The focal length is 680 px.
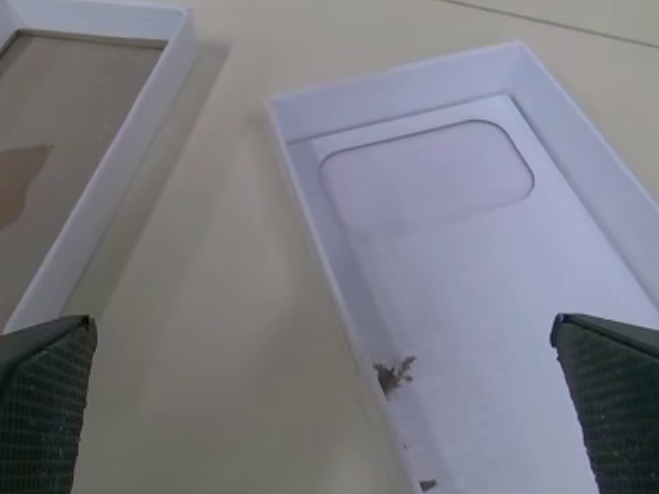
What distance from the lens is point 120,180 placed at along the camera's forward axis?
0.250 m

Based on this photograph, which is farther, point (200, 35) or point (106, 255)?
point (200, 35)

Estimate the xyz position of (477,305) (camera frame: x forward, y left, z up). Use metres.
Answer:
(0.216, -0.046, -0.019)

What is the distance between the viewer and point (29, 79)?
30.1 cm

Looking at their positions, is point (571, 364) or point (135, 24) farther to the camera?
point (135, 24)

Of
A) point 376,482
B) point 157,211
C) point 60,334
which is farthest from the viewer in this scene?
point 157,211

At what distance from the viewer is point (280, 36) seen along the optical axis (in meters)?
0.314

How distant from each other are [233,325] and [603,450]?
14.2cm

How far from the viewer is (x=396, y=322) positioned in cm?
21.4

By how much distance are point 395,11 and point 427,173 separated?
4.21 inches

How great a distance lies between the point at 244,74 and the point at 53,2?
98 mm

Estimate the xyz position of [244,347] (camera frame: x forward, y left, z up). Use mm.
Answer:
(210, 27, -32)

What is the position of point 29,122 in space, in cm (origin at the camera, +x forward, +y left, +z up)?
(28.3, 12.9, 5.4)

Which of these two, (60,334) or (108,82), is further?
(108,82)

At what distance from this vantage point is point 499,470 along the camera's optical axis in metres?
0.182

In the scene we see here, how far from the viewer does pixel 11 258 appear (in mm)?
237

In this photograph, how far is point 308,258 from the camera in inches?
9.16

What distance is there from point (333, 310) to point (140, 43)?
6.86 inches

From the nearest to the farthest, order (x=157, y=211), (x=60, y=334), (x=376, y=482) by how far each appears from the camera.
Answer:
1. (x=60, y=334)
2. (x=376, y=482)
3. (x=157, y=211)

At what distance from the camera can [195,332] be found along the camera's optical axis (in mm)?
214

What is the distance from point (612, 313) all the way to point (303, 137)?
13.0 cm

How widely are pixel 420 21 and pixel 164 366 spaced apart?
7.89 inches

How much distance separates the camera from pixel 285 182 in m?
0.255
